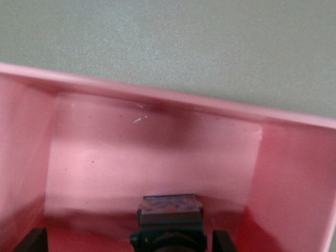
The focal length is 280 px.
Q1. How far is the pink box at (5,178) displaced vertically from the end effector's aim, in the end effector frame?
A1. 1.8 inches up

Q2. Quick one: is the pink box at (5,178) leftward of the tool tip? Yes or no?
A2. Yes

